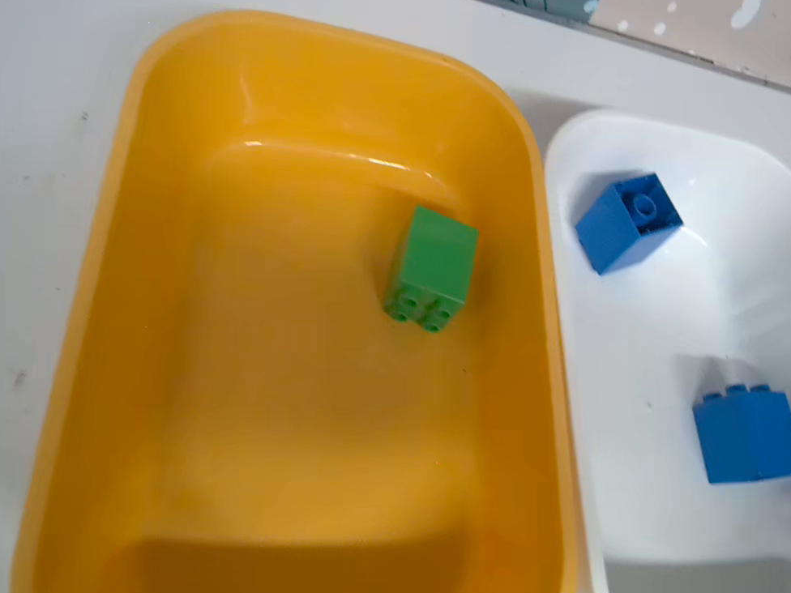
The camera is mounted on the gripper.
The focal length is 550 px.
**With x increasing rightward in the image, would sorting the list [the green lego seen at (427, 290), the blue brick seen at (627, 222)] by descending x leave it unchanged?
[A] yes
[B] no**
B

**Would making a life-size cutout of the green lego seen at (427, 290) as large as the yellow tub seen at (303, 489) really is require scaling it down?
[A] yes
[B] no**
B

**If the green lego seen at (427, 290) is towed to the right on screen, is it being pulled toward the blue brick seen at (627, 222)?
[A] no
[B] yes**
B

